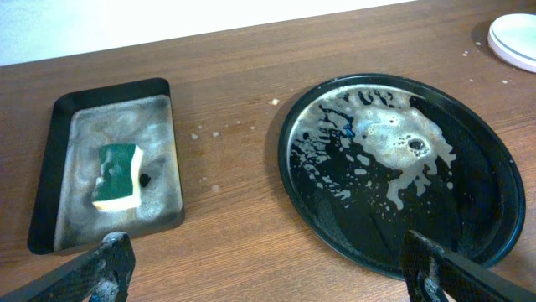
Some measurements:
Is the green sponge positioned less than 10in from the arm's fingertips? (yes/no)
No.
